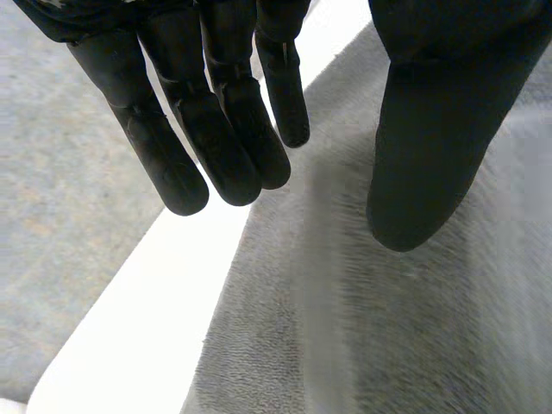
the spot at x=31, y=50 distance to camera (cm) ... 54.3
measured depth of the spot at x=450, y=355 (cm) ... 16.5
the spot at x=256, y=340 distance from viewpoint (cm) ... 26.2
